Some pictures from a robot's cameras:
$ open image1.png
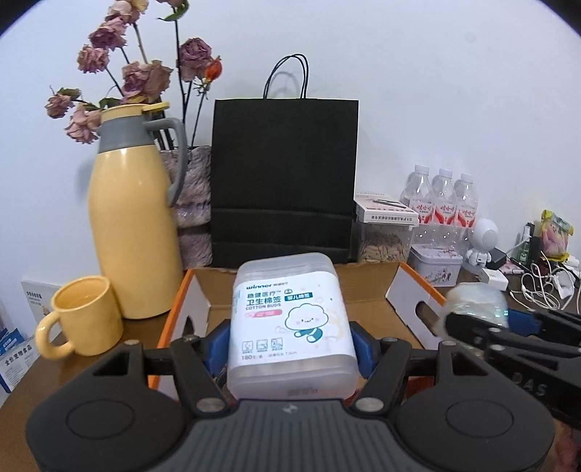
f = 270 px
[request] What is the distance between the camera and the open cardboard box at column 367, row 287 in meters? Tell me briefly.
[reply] Somewhere near 0.423 meters.
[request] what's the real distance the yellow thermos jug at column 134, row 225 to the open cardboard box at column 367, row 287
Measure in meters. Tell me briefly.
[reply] Best guess: 0.361 meters.
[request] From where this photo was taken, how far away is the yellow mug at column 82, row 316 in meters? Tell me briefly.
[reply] Approximately 0.256 meters.
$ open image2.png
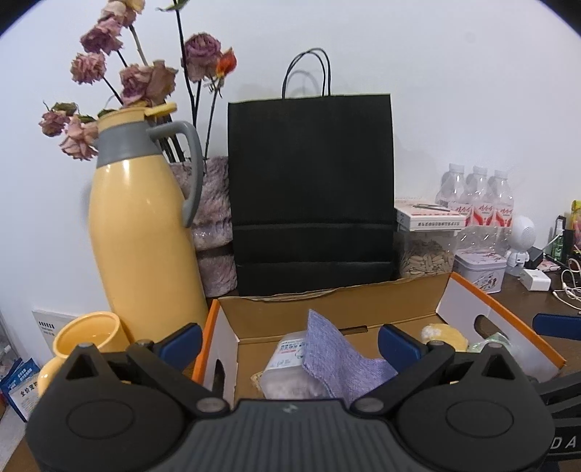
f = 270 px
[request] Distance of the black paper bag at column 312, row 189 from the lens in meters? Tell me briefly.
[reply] Maybe 0.395 meters.
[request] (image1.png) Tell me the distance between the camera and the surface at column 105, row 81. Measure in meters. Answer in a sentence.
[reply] I'd estimate 0.434 meters.
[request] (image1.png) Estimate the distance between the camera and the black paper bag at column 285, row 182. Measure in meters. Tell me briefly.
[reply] Approximately 0.448 meters.
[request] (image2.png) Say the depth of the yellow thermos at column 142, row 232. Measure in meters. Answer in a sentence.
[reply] Its depth is about 0.266 meters.
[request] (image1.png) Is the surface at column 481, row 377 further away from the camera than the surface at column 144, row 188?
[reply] nope
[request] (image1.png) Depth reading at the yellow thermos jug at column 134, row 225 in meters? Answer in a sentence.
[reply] The camera is 0.318 meters from the yellow thermos jug at column 134, row 225.
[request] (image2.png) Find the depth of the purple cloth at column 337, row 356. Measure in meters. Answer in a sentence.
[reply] It's roughly 0.234 meters from the lens.
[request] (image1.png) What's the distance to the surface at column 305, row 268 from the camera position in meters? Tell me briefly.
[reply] Around 0.153 meters.
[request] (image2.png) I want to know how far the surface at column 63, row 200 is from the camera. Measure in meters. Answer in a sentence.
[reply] That's 0.537 meters.
